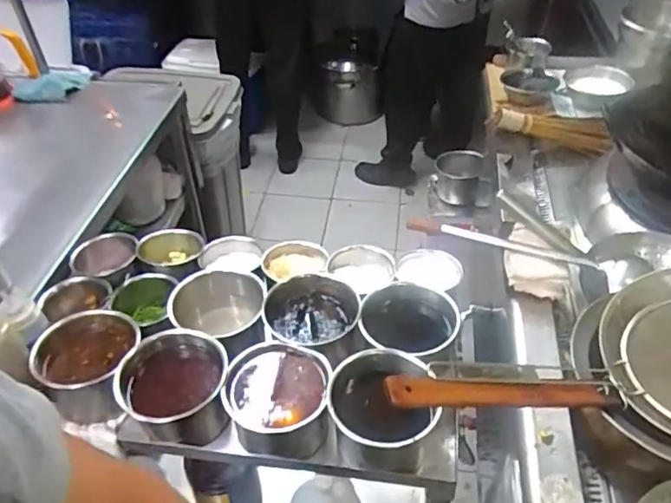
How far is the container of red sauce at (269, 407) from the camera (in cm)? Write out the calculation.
Edge pixels: (278, 341), (278, 457)
Actual size ≈ 17.6 cm
Apparent size = 457 - 341 = 116 px
Focal length ≈ 580 px
Distance from the camera = focal length * actual size / apparent size = 580 * 17.6 / 116 = 88.0 cm
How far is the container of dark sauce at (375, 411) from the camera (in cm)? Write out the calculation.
Edge pixels: (328, 407), (442, 408)
Actual size ≈ 16.4 cm
Apparent size = sqrt((442 - 328)^2 + (408 - 407)^2) = 114 px
Distance from the camera = focal length * actual size / apparent size = 580 * 16.4 / 114 = 83.4 cm
